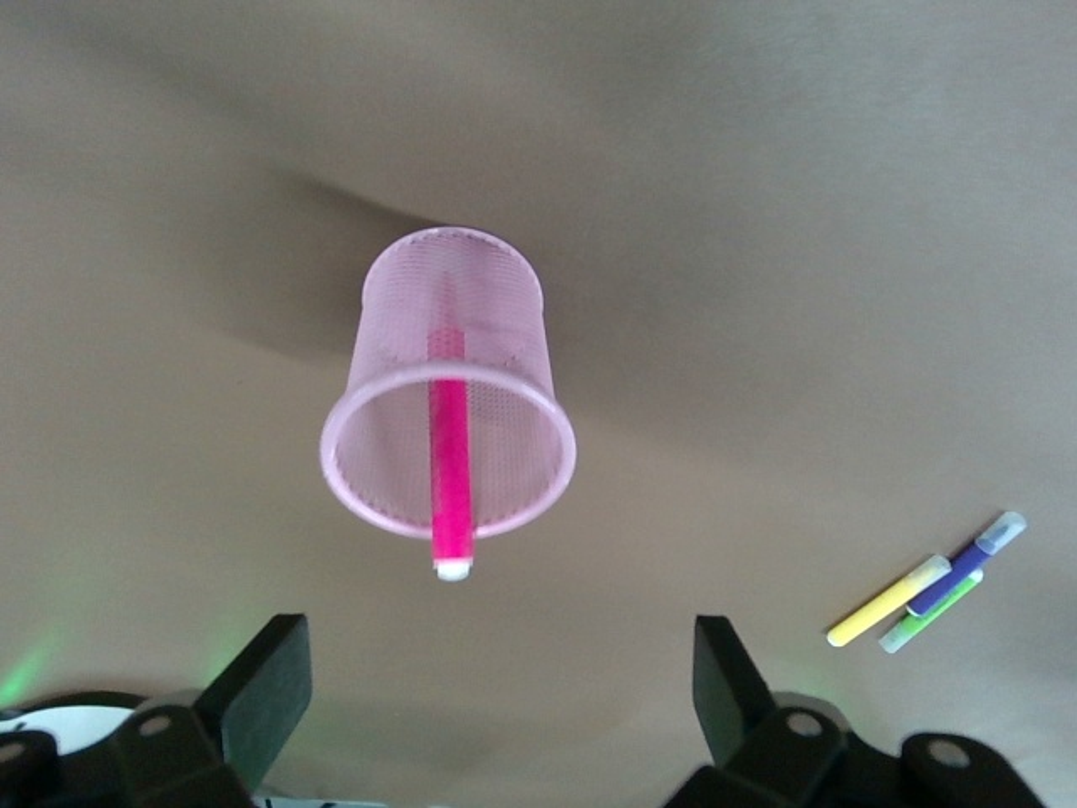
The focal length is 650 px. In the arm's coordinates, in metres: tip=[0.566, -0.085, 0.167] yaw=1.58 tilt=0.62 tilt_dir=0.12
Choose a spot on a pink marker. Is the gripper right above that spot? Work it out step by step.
Pink marker: pixel (450, 457)
Spot straight below the gripper: (485, 295)
Error right in the picture ≈ -0.016 m
Error up in the picture ≈ -0.012 m
Picture right, in the arm's axes = (cos(yaw), sin(yaw)) = (cos(1.58), sin(1.58)) = (-0.009, 1.000)
Picture up, in the arm's axes = (-sin(yaw), cos(yaw)) = (-1.000, -0.009)
Move = error right * picture right + error up * picture up = -0.016 * (-0.009, 1.000) + (-0.012) * (-1.000, -0.009) = (0.012, -0.016) m
Goal = tip + move = (0.566, -0.085) + (0.012, -0.016) = (0.578, -0.101) m
Distance to move = sqrt(0.012^2 + (-0.016)^2) = 0.02000 m
Lined up (within 0.02 m)? 0.02000 >= 0.02, so no
